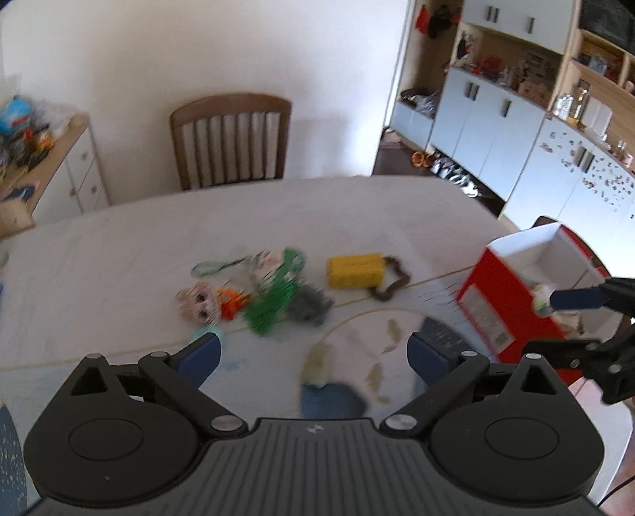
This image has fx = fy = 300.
Now find how far the point at <493, 189> is from the point at <249, 108>. Answer in cm. Reply in plain English. approx 192.6 cm
If I'm looking through this camera, how far away is the point at <116, 160> (cm)? Reply in plain English. About 91.0 cm.
Work out whether the point at <493, 189> or the point at <181, 70> is the more distant one. Reply in plain English. The point at <493, 189> is the more distant one.
